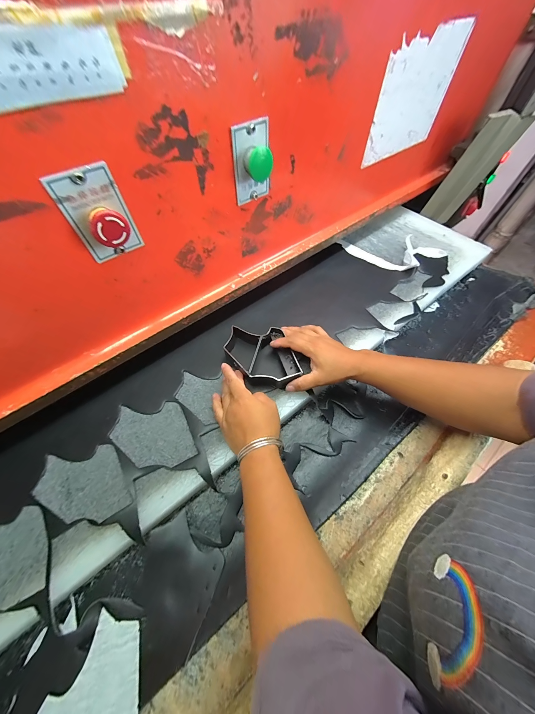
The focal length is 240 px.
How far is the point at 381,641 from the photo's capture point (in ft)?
0.79

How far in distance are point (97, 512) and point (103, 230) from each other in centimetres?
35.1

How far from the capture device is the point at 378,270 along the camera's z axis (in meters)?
0.59

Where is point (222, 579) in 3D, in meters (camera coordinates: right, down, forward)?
(-0.057, 0.282, 0.308)

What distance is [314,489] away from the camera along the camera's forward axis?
1.187ft

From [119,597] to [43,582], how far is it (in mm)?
88

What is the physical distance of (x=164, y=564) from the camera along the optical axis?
0.32 metres

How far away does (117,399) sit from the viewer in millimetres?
403

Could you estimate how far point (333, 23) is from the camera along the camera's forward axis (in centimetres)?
29.0

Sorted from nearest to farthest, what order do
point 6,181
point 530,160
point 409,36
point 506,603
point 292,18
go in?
1. point 506,603
2. point 6,181
3. point 292,18
4. point 409,36
5. point 530,160

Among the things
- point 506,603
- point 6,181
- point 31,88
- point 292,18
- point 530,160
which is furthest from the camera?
point 530,160

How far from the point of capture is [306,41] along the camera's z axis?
0.28 meters

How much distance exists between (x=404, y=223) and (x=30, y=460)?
965mm

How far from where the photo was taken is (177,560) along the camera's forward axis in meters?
0.32

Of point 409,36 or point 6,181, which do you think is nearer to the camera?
point 6,181

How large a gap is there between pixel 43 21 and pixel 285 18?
23.3 cm

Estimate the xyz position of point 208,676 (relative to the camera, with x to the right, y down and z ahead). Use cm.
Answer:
(-6.4, 34.3, 26.1)

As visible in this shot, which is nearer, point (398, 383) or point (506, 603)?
point (506, 603)

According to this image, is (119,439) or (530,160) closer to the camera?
(119,439)

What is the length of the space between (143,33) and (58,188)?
0.486 ft

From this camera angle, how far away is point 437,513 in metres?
0.26

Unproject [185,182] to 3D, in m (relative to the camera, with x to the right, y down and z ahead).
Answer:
(-0.102, -0.217, 0.302)

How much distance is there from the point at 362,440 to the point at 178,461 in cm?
29.0
